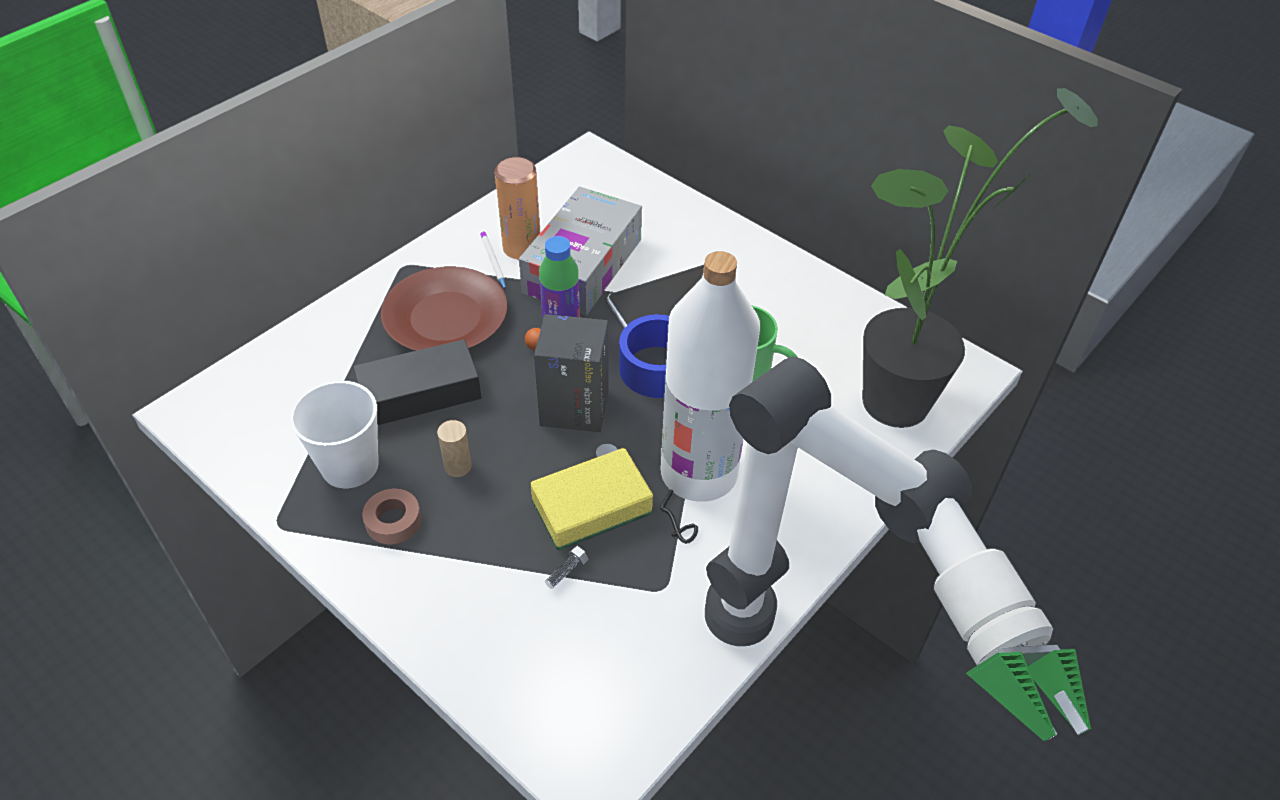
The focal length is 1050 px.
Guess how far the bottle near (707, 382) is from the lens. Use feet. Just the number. 3
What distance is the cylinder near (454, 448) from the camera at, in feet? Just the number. 4
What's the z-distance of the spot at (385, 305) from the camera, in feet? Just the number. 4
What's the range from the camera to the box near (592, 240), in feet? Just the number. 4
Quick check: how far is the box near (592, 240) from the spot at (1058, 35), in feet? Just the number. 5
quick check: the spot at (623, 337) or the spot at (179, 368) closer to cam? spot at (623, 337)
